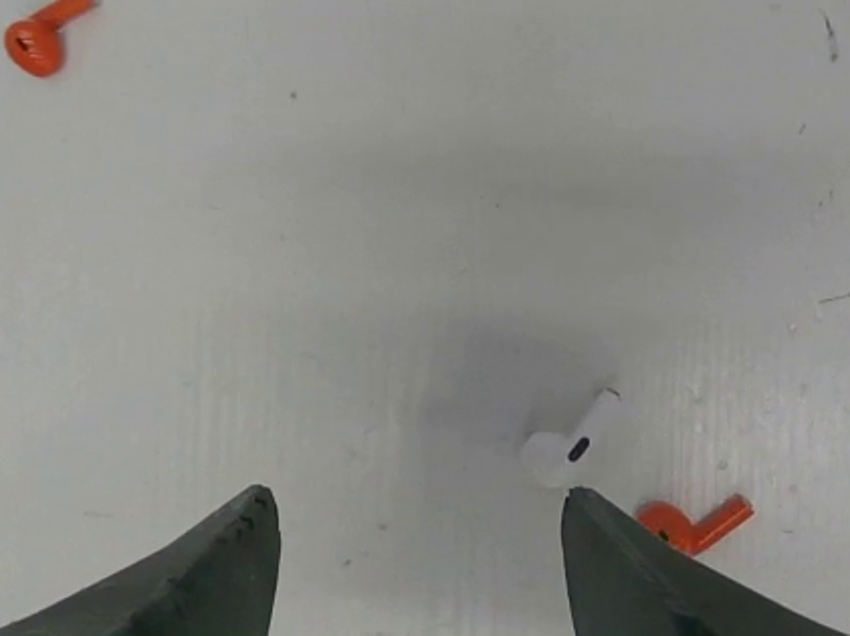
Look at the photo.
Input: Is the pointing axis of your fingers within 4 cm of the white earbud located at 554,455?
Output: No
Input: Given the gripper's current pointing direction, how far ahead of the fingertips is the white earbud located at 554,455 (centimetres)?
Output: 5.4 cm
